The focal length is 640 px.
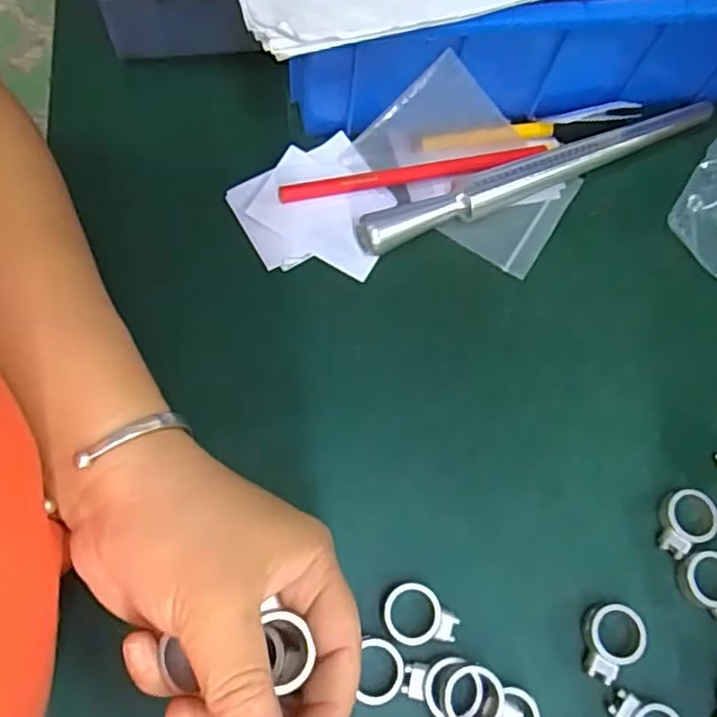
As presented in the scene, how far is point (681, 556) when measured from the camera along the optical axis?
1.001ft

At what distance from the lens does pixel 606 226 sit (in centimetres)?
37.3

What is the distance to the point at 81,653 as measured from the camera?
10.83 inches

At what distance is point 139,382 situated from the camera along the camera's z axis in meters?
0.233

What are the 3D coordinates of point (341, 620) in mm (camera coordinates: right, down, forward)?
(-6, 89, 217)

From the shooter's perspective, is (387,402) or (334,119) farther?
(334,119)

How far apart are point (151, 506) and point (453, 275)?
0.695 ft

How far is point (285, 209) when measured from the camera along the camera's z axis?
1.153 ft

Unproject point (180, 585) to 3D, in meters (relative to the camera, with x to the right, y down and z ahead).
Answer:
(-0.054, 0.069, 0.194)

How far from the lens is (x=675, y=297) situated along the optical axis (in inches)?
14.18

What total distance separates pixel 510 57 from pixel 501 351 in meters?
0.153

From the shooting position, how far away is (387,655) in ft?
0.906

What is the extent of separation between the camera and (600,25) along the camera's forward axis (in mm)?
322

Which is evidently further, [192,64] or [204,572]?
[192,64]

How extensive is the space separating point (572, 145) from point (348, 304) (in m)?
0.160

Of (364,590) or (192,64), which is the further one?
(192,64)

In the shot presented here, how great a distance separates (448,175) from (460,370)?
4.53 inches

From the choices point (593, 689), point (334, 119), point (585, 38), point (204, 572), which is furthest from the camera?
point (334, 119)

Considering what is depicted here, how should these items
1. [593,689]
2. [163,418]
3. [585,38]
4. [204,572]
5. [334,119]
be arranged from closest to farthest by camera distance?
1. [204,572]
2. [163,418]
3. [593,689]
4. [585,38]
5. [334,119]

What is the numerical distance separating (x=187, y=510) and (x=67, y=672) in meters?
0.130

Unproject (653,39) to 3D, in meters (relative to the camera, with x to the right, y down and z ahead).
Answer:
(0.155, -0.167, 0.337)

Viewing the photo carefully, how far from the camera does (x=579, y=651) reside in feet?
0.950

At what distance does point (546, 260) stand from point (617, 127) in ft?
0.306
